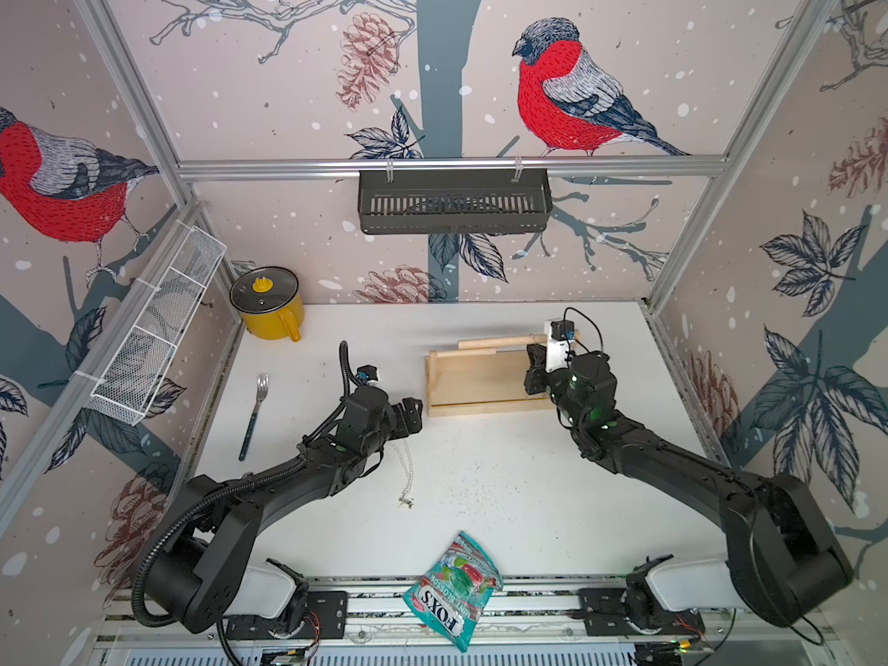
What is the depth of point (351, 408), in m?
0.68
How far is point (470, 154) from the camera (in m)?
0.96
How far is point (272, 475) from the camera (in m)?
0.54
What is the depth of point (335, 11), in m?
0.76
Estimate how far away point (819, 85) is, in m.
0.72
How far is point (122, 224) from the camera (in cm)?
82.0
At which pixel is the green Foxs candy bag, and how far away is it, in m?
(451, 599), 0.727 m
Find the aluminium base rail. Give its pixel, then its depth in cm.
(377, 610), 76.2 cm
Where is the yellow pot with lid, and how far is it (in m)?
(269, 302), 1.083 m
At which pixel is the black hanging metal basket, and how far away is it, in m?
(416, 201), 1.077 m
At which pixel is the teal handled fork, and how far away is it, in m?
(262, 379), 1.055 m
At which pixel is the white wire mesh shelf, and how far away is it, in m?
(129, 384), 0.801 m
